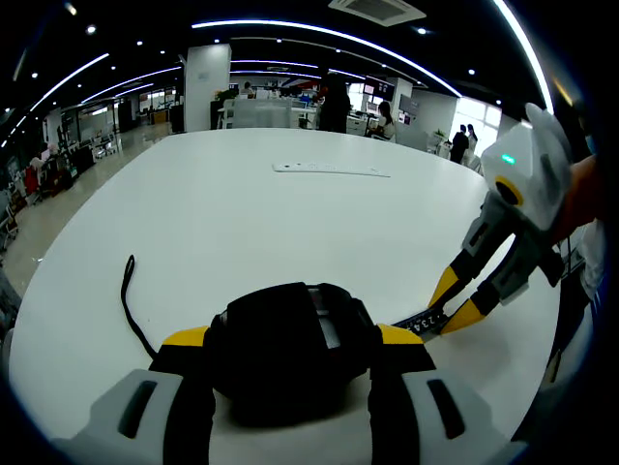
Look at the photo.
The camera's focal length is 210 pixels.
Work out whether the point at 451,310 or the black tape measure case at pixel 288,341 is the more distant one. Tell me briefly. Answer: the point at 451,310
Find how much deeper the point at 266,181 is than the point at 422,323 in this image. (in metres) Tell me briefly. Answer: The point at 266,181 sits 0.214 meters further back.
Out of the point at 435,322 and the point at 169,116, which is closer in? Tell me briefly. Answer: The point at 435,322, by the look of it.
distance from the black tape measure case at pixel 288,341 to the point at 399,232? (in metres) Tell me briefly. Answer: I'd say 0.264 meters.
